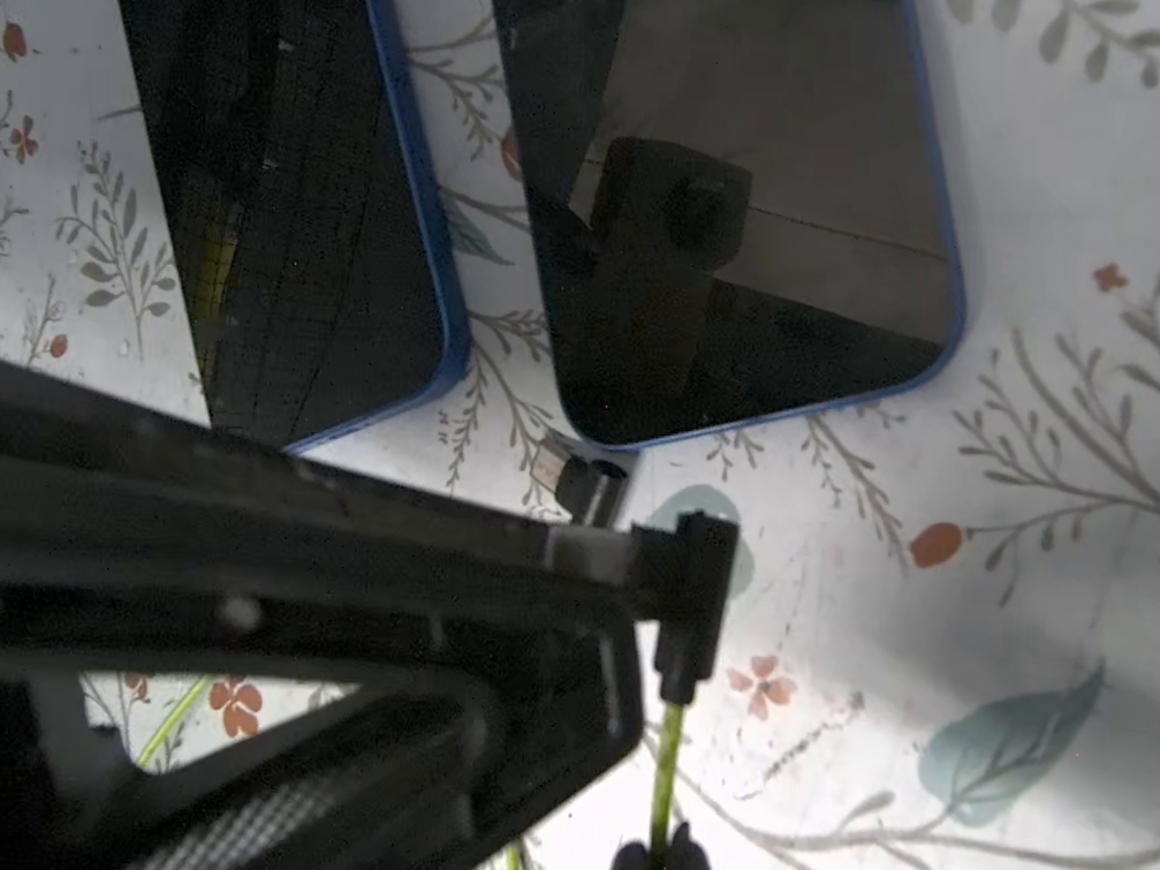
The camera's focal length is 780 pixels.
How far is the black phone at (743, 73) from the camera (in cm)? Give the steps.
Physical span: about 7.2 cm
Edge pixels: (512, 113), (918, 44)
Span in pixels = sqrt((918 - 512)^2 + (113 - 44)^2) = 412 px
Distance = focal length * physical span / span in pixels = 780 * 7.2 / 412 = 13.6 cm
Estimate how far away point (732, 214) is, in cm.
12.9
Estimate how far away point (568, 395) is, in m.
0.14
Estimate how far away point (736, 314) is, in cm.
12.9
